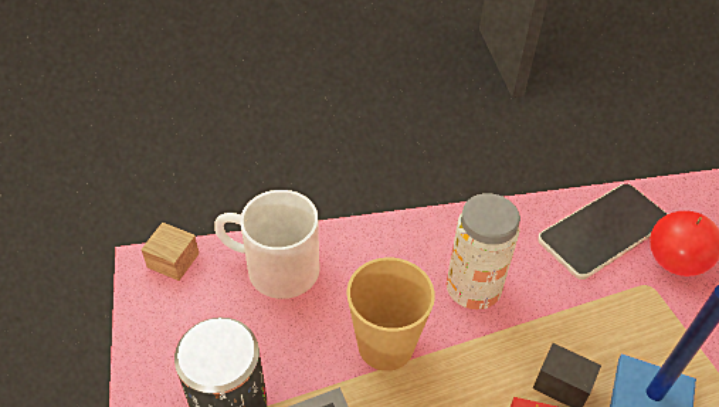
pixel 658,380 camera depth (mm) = 704
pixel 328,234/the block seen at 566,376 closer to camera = block seen at 566,376
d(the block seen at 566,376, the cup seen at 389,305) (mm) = 184
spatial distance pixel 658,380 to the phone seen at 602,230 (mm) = 215
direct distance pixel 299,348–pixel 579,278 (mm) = 320
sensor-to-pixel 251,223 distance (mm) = 800
